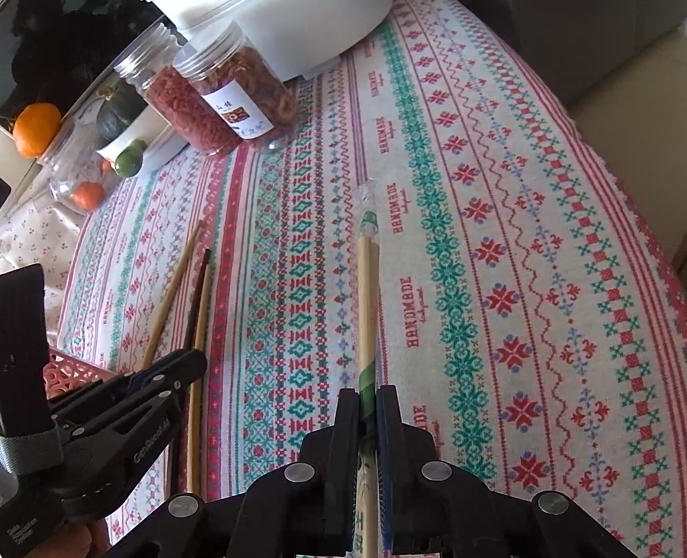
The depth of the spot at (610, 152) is 47.5 centimeters.
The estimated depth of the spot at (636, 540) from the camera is 9.0 centimeters.
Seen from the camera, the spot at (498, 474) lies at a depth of 13.7 centimeters.
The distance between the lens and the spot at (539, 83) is 22.4 centimeters.
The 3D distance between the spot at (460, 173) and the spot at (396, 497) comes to 19.9 centimeters.
